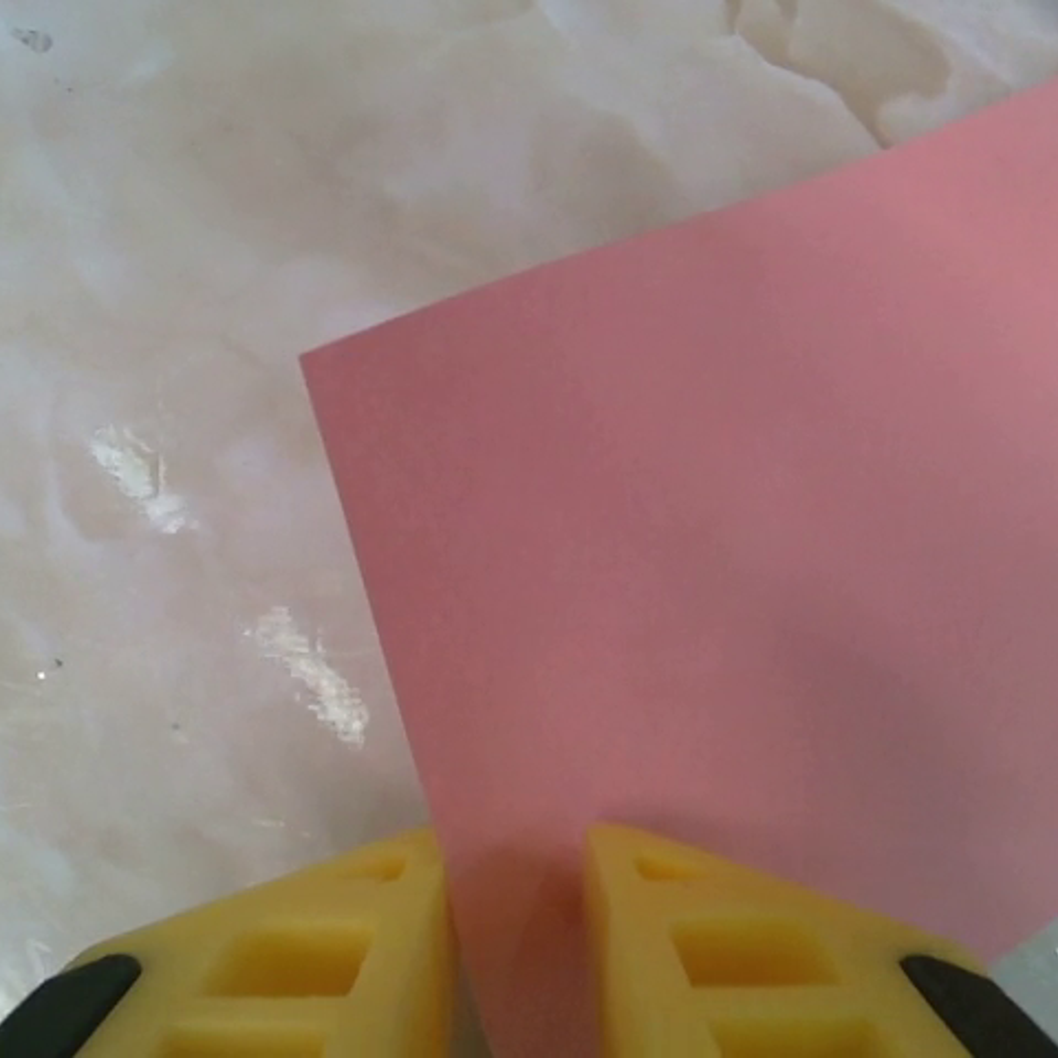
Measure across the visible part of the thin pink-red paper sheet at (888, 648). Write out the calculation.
Actual size ≈ 10.2 cm
Edges: (767, 200), (968, 942)
Size in pixels = √((968 - 767)² + (942 - 200)²) = 769 px
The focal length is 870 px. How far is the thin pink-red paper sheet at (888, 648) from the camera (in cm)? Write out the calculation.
Depth = focal length × actual size / size in pixels = 870 × 10.2 / 769 = 11.5 cm
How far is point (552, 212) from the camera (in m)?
0.13
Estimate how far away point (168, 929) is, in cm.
6.8
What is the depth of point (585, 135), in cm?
13.3
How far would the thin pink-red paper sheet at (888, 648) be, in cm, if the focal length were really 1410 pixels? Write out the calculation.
Depth = focal length × actual size / size in pixels = 1410 × 10.2 / 769 = 18.7 cm
